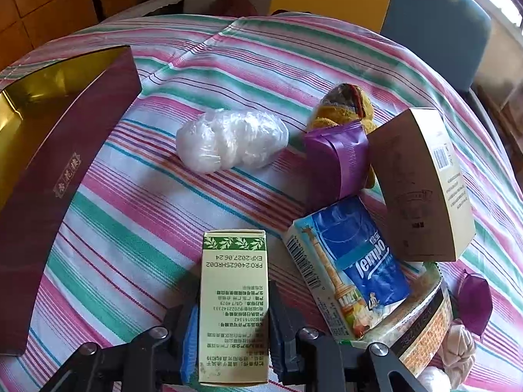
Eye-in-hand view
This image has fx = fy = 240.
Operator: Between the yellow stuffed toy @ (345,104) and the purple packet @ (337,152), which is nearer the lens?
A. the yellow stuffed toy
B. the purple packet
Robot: B
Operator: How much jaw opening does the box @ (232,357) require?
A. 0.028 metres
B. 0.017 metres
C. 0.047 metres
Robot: A
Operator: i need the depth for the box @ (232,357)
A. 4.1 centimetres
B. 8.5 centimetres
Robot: B
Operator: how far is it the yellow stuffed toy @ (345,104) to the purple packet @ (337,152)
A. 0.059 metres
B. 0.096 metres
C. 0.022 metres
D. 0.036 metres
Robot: A
